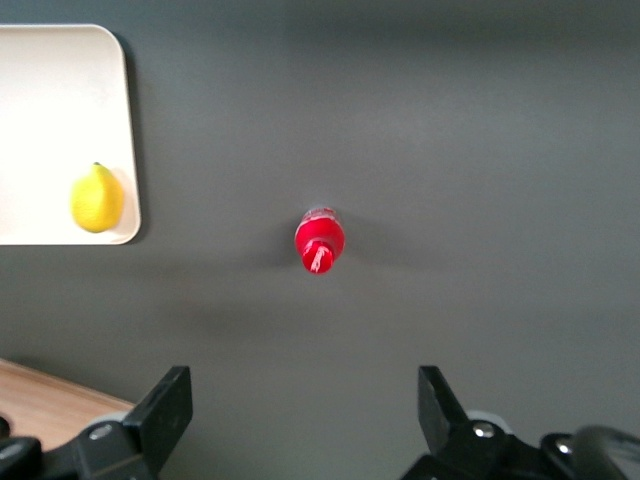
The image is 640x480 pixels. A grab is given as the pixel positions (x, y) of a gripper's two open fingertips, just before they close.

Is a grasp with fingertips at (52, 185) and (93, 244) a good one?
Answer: No

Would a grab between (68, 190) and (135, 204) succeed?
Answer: Yes

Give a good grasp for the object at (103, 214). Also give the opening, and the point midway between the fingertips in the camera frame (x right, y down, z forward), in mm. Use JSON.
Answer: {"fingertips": [[80, 169], [118, 230]], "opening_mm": 88, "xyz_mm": [-283, -51, 482]}

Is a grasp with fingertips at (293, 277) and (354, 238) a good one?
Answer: Yes

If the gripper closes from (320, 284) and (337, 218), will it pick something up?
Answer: Yes

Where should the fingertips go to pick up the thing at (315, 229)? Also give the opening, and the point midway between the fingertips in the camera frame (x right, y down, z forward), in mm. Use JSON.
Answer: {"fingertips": [[287, 240], [349, 244]], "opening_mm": 56, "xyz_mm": [-5, 2, 347]}

